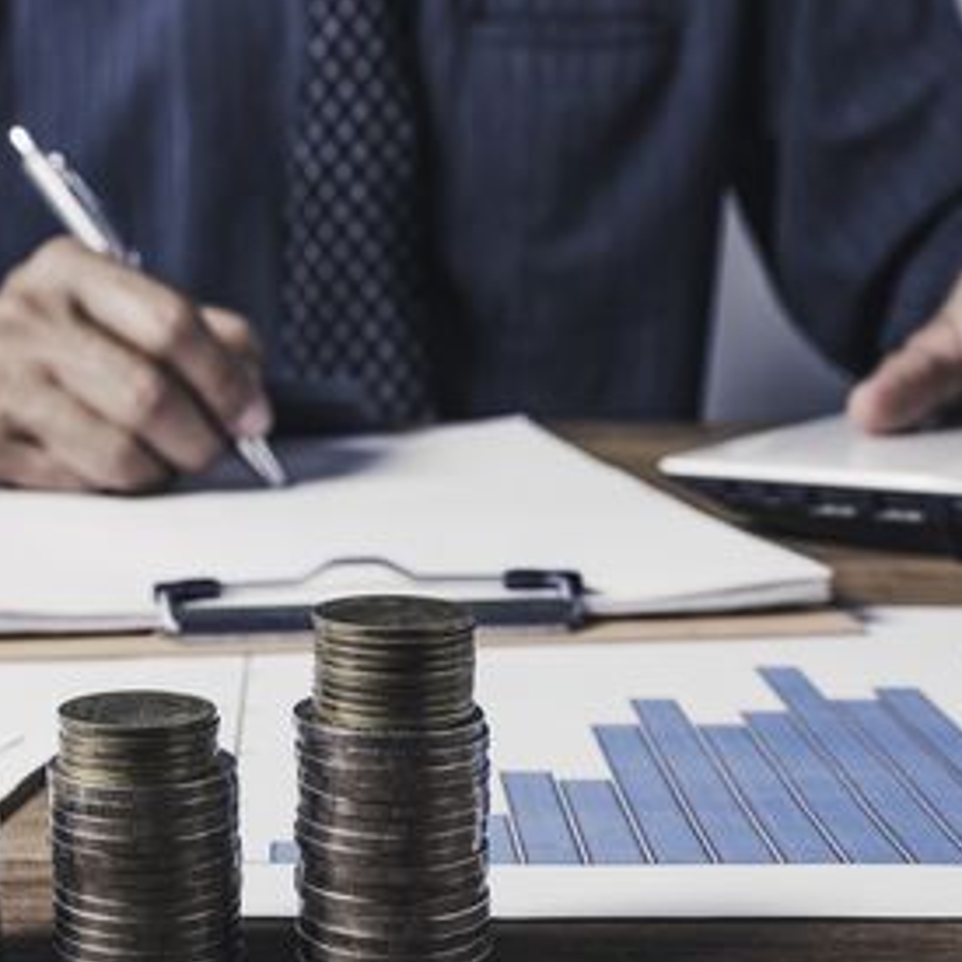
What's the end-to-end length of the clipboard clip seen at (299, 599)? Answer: around 100 millimeters
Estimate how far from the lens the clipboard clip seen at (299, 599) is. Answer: The camera is 771 millimeters from the clipboard clip seen at (299, 599).
